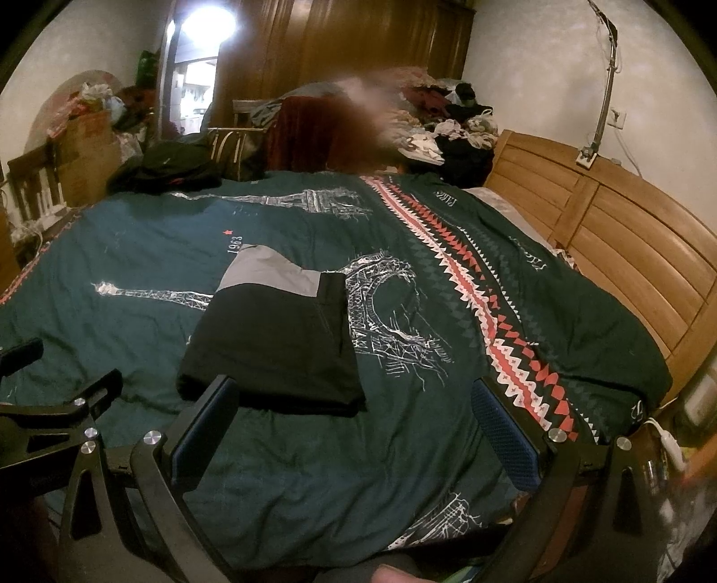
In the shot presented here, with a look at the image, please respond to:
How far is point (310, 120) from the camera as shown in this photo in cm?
121.2

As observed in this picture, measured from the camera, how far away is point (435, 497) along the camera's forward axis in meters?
0.253

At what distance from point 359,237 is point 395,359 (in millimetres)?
385

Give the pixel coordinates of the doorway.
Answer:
(197, 67)

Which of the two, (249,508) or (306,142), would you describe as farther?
(306,142)

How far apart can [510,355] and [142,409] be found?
0.595 m

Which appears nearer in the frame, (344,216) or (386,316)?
(386,316)

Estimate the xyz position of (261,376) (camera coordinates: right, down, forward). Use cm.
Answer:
(-12.2, 9.7, 32.9)

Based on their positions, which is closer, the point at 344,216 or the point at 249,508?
the point at 249,508

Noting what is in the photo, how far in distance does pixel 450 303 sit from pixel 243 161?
965mm

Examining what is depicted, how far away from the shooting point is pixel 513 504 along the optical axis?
23.4 cm

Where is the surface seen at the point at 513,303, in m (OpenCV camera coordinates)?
(0.358, 0.006, 0.556)

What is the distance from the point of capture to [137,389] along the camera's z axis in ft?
0.929

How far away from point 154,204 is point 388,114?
1.312 metres

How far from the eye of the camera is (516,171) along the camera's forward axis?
3.415 ft

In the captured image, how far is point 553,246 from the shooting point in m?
0.823

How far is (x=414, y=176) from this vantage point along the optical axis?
1.268 meters

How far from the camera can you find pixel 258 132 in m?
0.913
